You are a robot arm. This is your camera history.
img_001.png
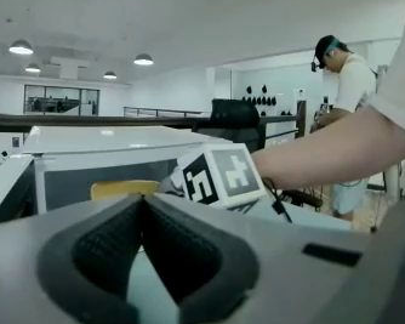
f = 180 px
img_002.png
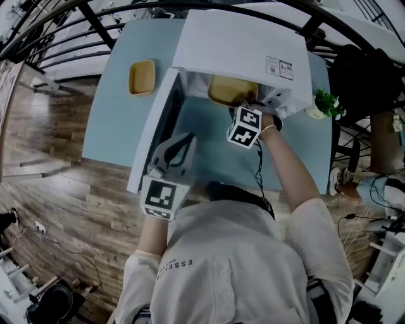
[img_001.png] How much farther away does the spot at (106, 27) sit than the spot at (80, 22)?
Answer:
Approx. 1.8 feet.
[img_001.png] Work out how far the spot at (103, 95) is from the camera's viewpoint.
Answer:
Approx. 19.4 feet.
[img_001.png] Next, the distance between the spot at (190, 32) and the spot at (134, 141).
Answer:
Approx. 17.1 feet.
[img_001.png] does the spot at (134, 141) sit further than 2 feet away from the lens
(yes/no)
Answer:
No.
